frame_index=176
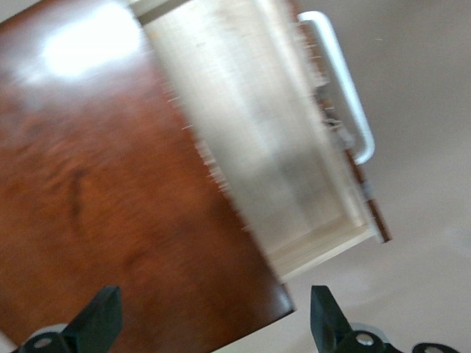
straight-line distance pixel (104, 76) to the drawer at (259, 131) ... 169 mm
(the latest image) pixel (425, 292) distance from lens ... 610 mm
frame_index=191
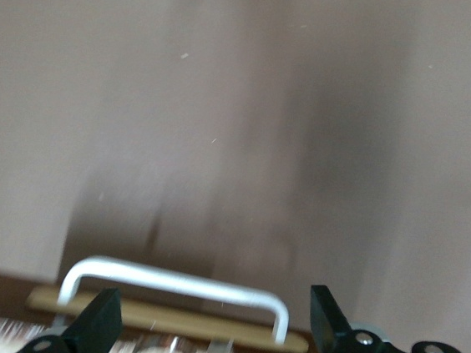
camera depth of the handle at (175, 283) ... 306 mm
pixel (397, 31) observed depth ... 397 mm
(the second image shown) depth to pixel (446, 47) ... 404 mm
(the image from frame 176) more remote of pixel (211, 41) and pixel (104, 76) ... pixel (211, 41)
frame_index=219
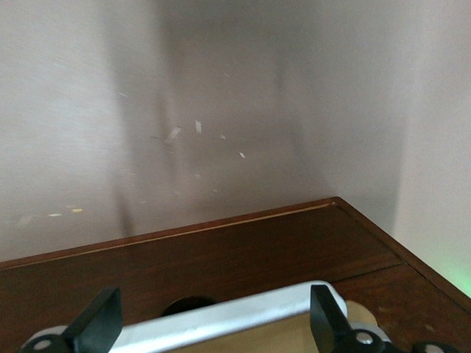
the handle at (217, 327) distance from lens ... 184 mm
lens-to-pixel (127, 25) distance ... 231 mm
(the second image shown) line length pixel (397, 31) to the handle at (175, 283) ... 391 mm
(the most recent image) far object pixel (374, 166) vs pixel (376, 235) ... pixel (374, 166)
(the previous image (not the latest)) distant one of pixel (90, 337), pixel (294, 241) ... pixel (294, 241)
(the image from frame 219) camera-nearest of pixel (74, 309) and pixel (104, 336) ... pixel (104, 336)
